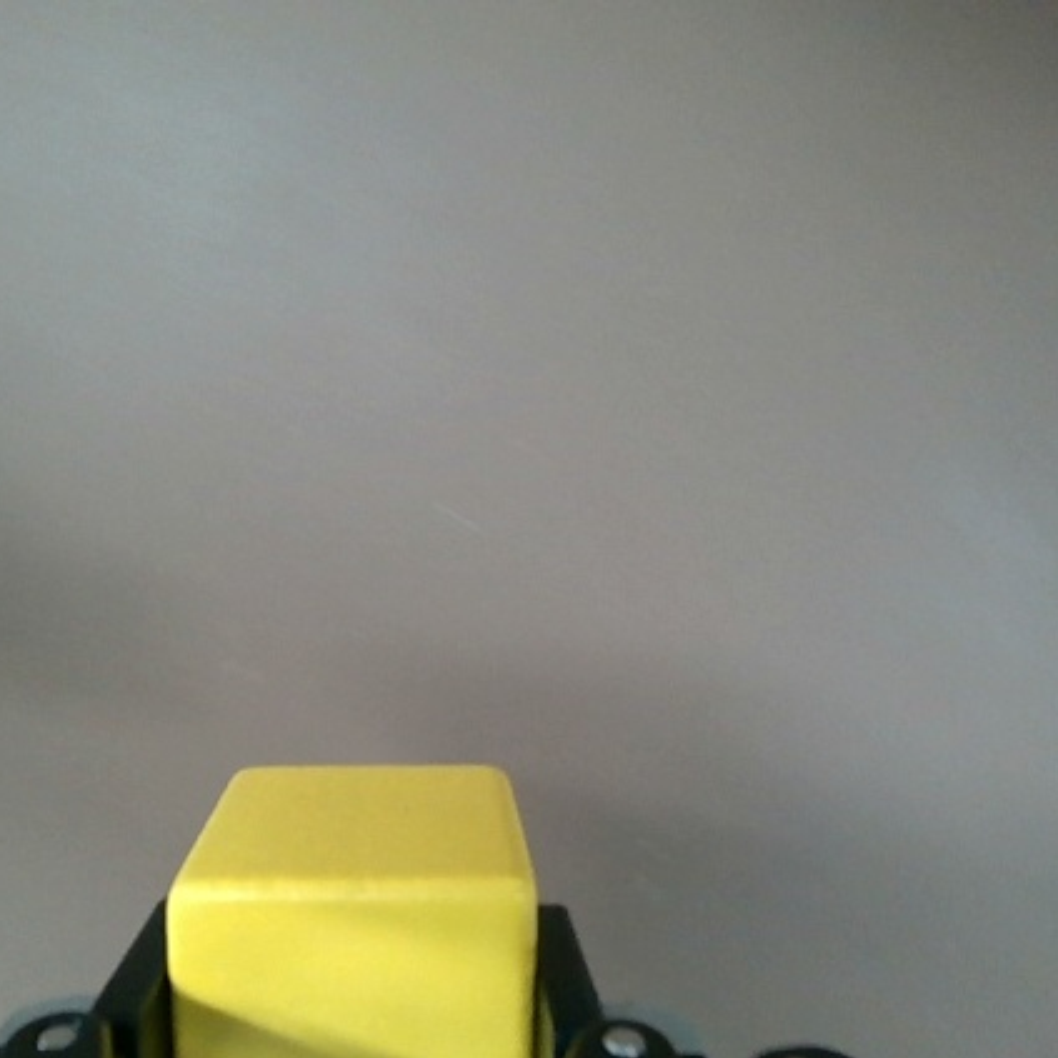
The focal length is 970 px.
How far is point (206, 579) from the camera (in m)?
0.341
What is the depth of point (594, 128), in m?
0.312
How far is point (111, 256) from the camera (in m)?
0.325
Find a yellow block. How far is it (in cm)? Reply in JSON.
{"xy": [353, 906], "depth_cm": 12.6}
